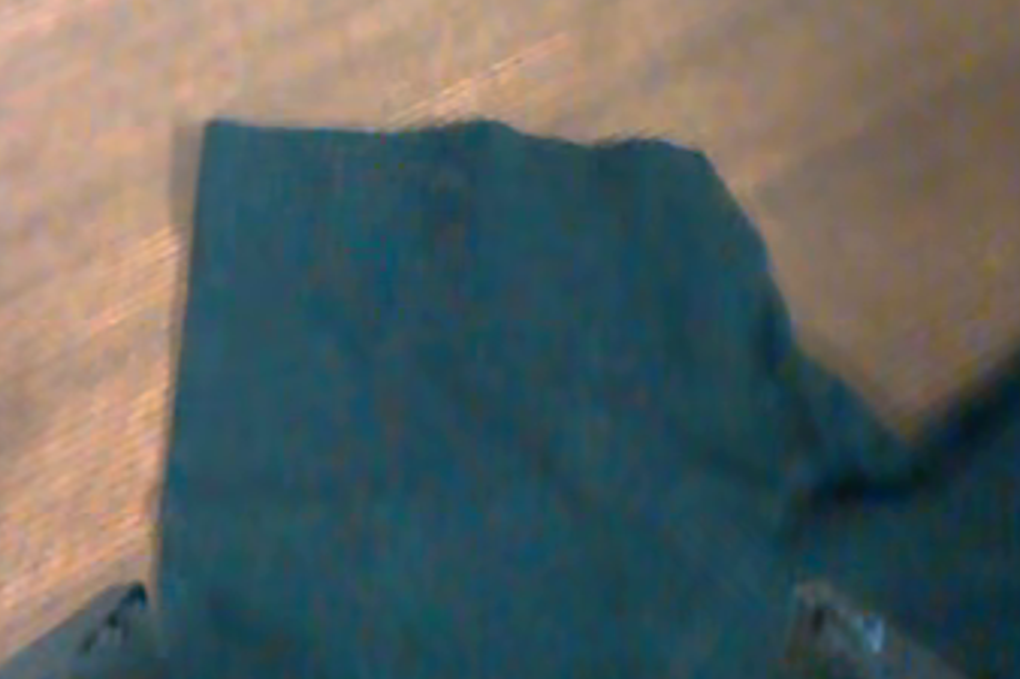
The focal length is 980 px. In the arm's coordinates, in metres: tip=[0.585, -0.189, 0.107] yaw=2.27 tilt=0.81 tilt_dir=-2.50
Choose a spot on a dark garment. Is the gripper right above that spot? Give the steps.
Dark garment: pixel (514, 445)
Where the gripper would land: (442, 642)
Error right in the picture ~ 0.015 m
Error up in the picture ~ 0.040 m
Picture right, in the arm's axes = (cos(yaw), sin(yaw)) = (cos(2.27), sin(2.27)) = (-0.644, 0.765)
Picture up, in the arm's axes = (-sin(yaw), cos(yaw)) = (-0.765, -0.644)
Move = error right * picture right + error up * picture up = 0.015 * (-0.644, 0.765) + 0.040 * (-0.765, -0.644) = (-0.040, -0.014) m
Target = tip + move = (0.585, -0.189) + (-0.040, -0.014) = (0.545, -0.203) m
Length of the move = sqrt((-0.040)**2 + (-0.014)**2) = 0.042 m
Lined up (within 0.02 m)? 0.042 >= 0.02, so no
